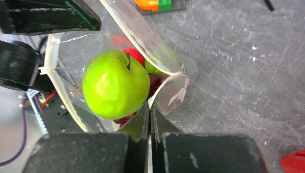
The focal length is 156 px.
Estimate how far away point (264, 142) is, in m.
0.267
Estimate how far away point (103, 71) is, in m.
0.159
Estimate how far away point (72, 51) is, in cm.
40.9
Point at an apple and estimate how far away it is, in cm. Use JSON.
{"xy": [115, 84], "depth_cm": 15.6}
